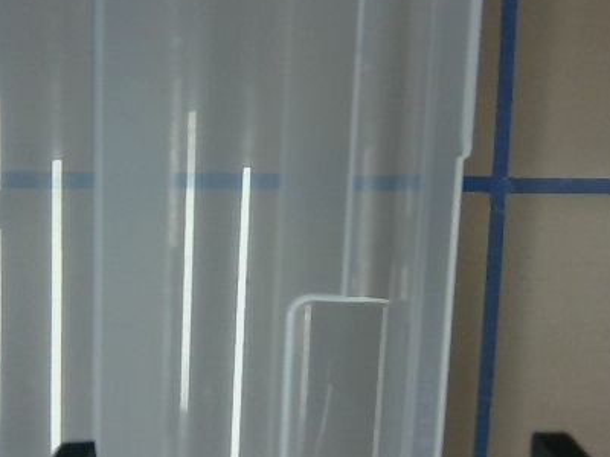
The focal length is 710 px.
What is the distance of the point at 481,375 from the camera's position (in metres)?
0.473

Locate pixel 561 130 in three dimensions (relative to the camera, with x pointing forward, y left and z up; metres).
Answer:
(0.450, -0.159, 0.061)

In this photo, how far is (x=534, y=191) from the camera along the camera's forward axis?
455 millimetres

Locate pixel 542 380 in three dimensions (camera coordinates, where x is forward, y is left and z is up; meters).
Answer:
(0.480, -0.155, -0.099)

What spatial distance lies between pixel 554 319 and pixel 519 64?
16.5cm

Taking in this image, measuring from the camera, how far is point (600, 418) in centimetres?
49.2

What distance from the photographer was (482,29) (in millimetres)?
431

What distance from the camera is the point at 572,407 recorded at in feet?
1.600

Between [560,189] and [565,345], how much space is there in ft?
0.338

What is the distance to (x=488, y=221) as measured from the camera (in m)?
0.454

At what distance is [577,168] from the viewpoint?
0.456 metres

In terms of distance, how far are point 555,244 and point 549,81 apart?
0.103m

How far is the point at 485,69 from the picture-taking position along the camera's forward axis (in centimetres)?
43.5

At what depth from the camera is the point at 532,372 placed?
1.569 ft

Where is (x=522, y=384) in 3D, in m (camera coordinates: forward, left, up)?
(0.479, -0.141, -0.102)
